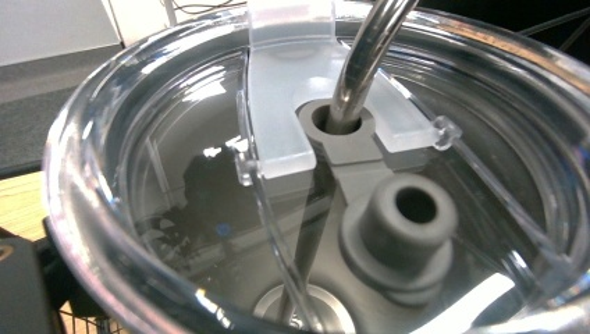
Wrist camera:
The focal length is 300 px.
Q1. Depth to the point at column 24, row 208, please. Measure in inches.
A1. around 8.9 in

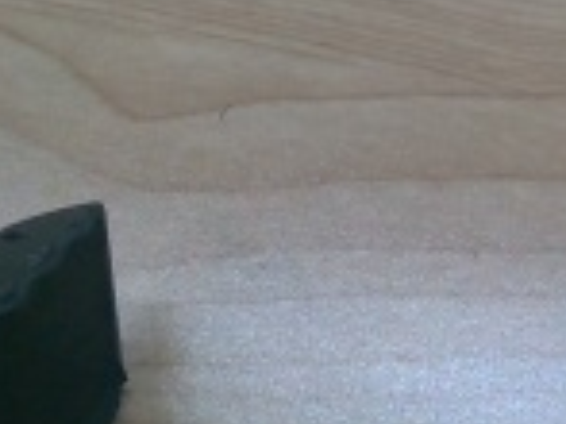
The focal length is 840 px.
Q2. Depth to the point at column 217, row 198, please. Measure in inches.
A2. around 4.5 in

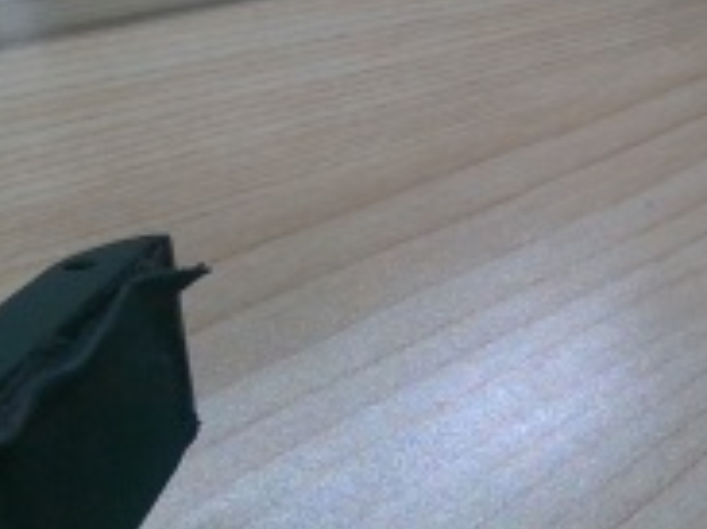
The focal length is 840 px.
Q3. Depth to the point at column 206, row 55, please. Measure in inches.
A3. around 7.4 in

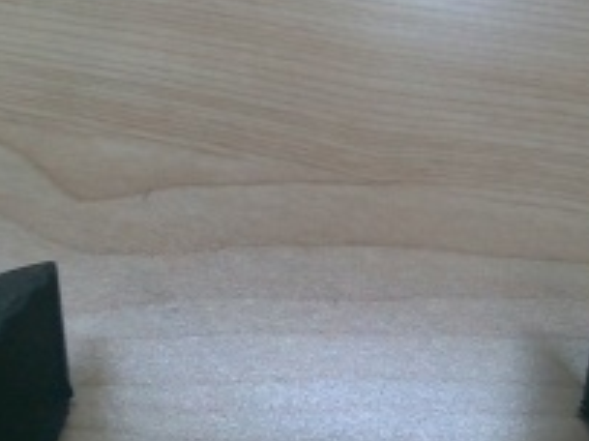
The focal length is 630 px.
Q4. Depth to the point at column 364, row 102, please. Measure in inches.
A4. around 5.2 in

